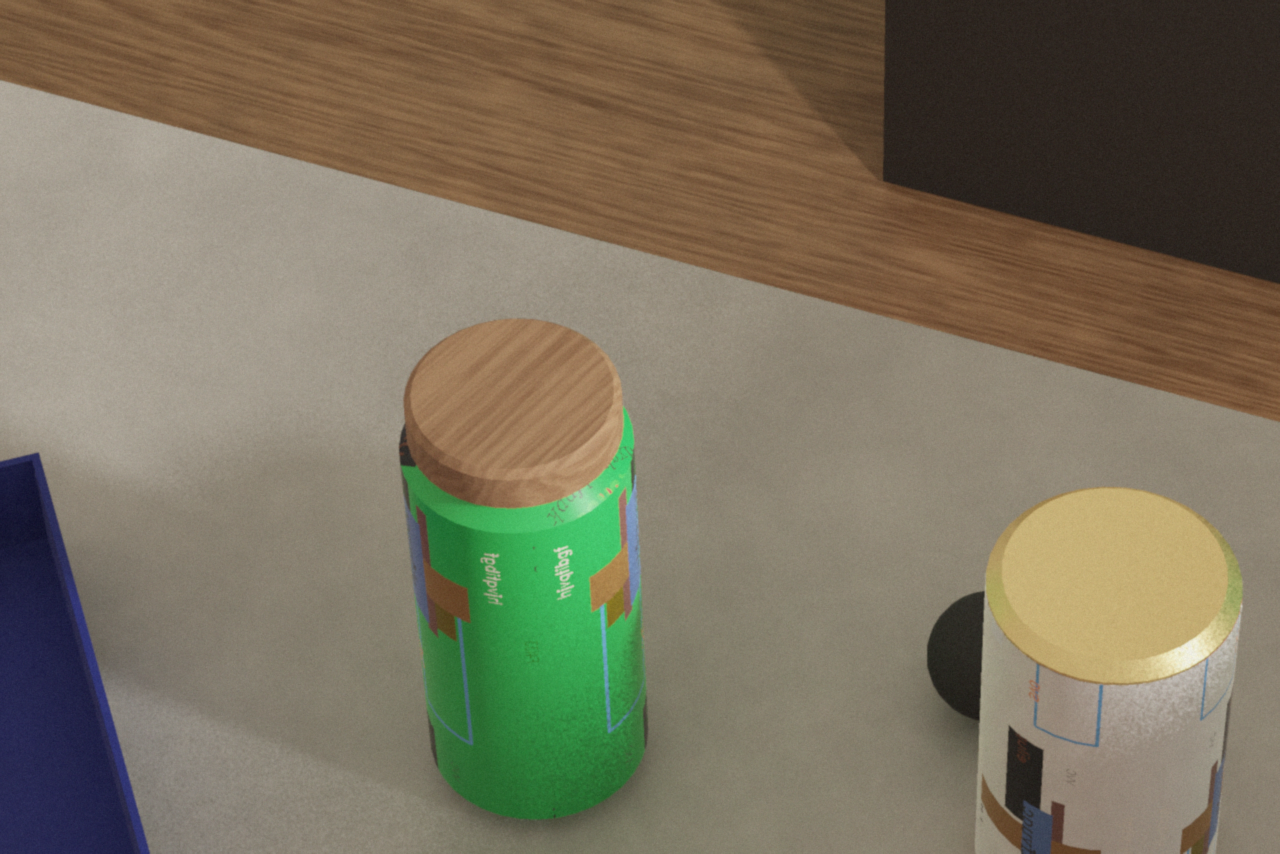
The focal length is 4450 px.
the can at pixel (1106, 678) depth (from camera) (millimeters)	1124
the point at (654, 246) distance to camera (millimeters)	2570
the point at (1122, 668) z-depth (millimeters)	1124
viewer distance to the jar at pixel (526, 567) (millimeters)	1160
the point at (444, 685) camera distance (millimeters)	1213
